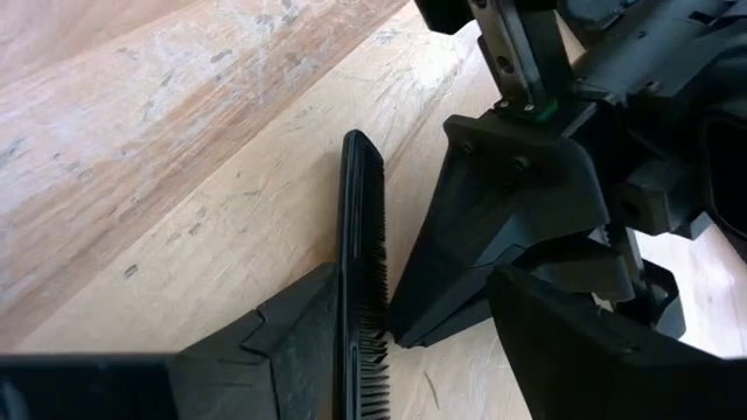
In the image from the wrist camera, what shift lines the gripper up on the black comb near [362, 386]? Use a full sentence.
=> Aligning the claw with the black comb near [362, 386] in the tool frame takes 0.6 inches to the left and 1.3 inches down.
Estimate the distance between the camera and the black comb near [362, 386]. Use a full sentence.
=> From the viewpoint of this photo, the black comb near [362, 386] is 4.4 inches away.
